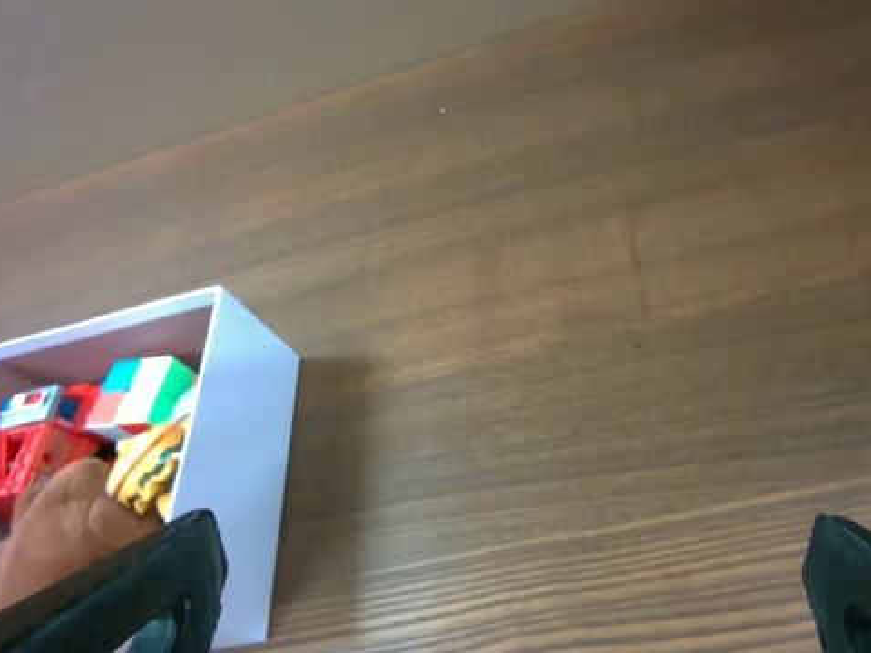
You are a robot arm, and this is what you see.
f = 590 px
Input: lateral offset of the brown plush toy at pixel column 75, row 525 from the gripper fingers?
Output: 23.4 cm to the left
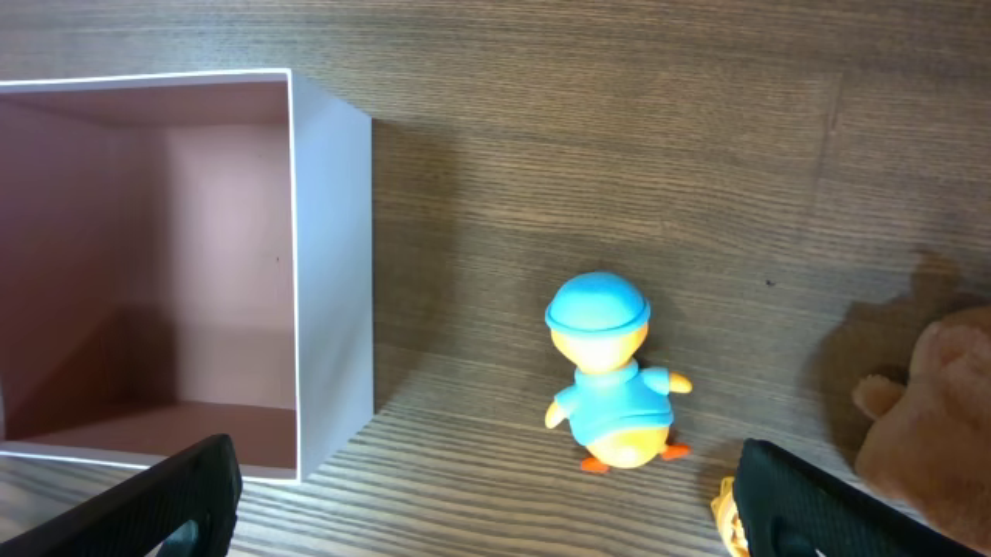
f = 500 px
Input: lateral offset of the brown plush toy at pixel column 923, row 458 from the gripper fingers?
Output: 19.5 cm to the right
